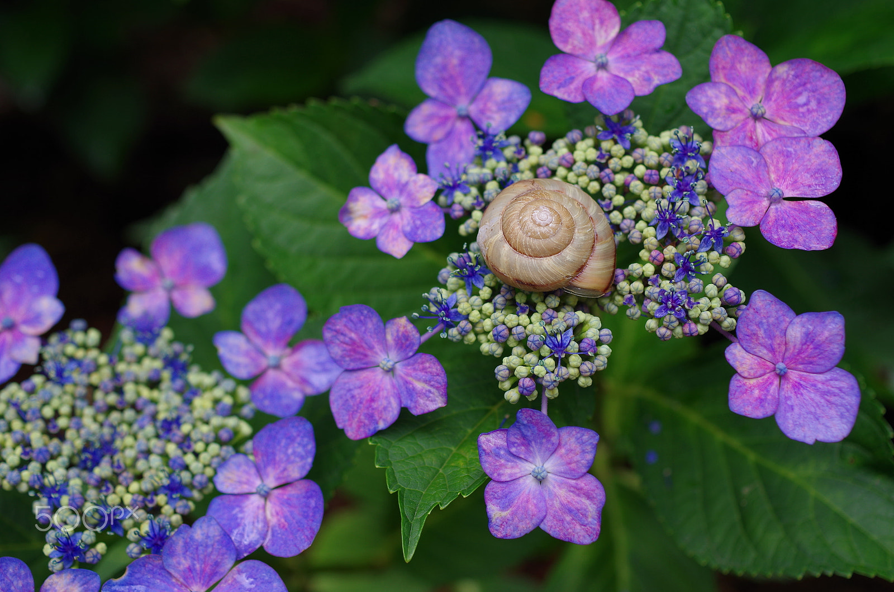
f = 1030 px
Can u tell how long the hydrangea flower at 764,95 is
In metres, please.
Answer: 0.032
Measure the width of the tan snail shell at 547,238 from the image. In metres, please.
Answer: 0.027
What distance separates the hydrangea flower at 764,95 from the camera, in metres?
Answer: 0.218
Quick one: the pink veined petal at 452,62 or the tan snail shell at 547,238, which is farther out from the camera?
Answer: pink veined petal
For a 0.05 m opening, is the blue hydrangea flower at 272,492 narrow enough? Yes or no?
Answer: Yes
Planning a pinch grasp on the pink veined petal at 452,62: how wide is it, in metres?
Answer: 0.017
Report the depth value at the blue hydrangea flower at 272,492. In metres, please.
Answer: 0.222
